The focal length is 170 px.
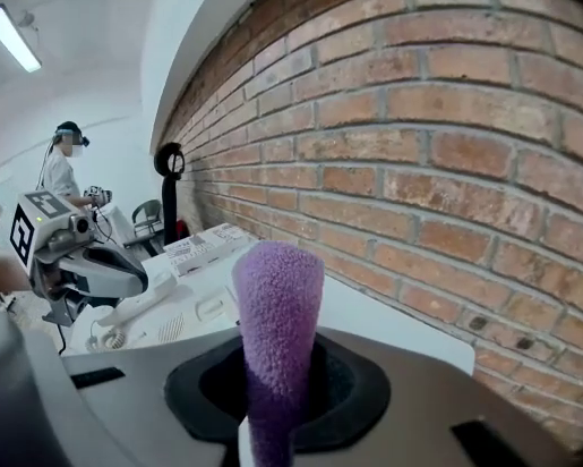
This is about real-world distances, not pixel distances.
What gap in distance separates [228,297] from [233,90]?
582mm

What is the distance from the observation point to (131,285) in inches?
5.35

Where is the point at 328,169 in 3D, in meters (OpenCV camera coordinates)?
(0.072, -0.123, 0.315)

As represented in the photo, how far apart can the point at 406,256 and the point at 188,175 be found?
1.289m

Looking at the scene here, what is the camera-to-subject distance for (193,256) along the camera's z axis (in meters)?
0.432

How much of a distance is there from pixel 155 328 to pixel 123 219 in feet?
11.362

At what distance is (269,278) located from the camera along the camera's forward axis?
0.236 feet

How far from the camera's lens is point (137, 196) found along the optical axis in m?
2.402

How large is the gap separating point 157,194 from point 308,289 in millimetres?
3655

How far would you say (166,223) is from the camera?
68.5cm

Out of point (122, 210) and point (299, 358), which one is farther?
point (122, 210)

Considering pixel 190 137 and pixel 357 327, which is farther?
pixel 190 137

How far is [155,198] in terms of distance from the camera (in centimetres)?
262.8

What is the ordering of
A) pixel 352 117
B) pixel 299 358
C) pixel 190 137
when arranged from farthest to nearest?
1. pixel 190 137
2. pixel 352 117
3. pixel 299 358

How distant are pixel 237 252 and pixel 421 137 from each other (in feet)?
1.698

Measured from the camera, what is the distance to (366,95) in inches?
8.53

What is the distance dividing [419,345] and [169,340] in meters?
0.397

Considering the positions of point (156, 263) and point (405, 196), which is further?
point (156, 263)

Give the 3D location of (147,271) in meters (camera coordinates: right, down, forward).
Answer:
(-0.451, 0.117, 0.428)

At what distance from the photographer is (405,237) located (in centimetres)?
25.3

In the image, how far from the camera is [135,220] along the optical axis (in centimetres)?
241.4

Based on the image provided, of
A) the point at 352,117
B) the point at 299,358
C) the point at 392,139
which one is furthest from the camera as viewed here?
the point at 352,117

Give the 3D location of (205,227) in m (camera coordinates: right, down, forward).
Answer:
(-0.592, -0.046, 1.094)
